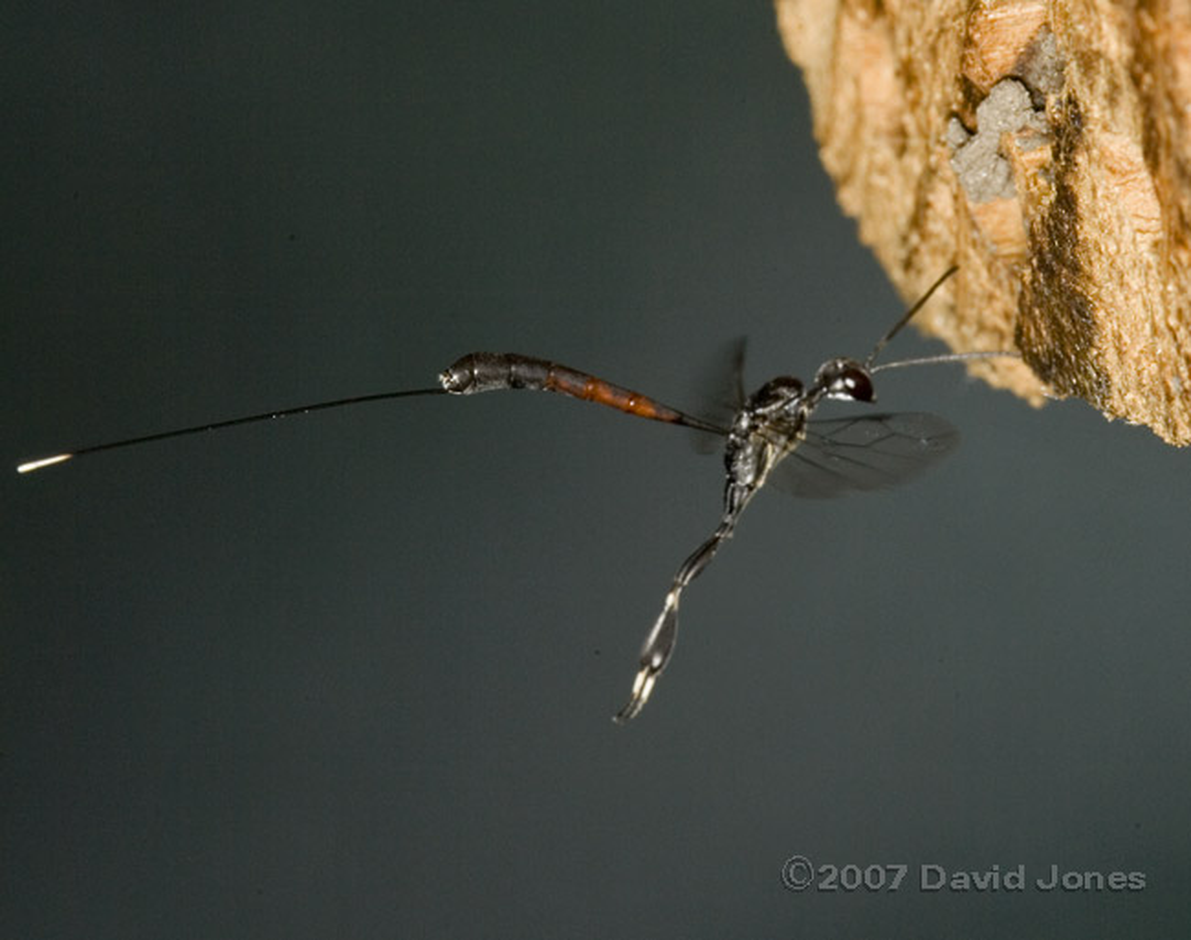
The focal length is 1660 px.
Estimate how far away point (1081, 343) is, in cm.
5.4
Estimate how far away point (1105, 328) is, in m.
0.05
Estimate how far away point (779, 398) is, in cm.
5.5
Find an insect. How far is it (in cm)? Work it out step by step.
Location: (750, 444)
Endpoints: (24, 466), (948, 444)
Apparent size = √((948 − 24)² + (466 − 444)²) = 924 px
Real size ≈ 3.1 cm
Depth = focal length × real size ÷ apparent size = 1660 × 3.1 ÷ 924 = 5.6 cm
